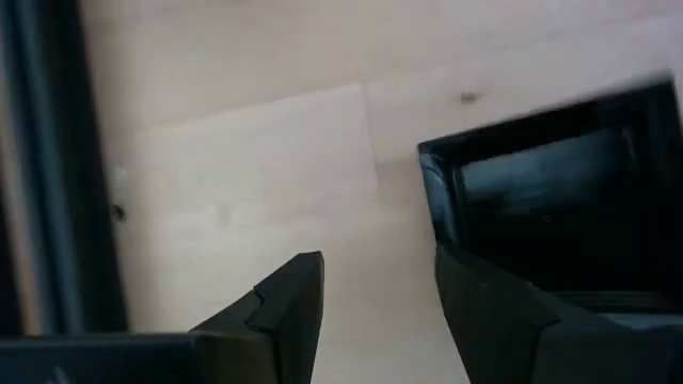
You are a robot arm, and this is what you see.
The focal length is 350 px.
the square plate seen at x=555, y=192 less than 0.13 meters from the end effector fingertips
Yes.
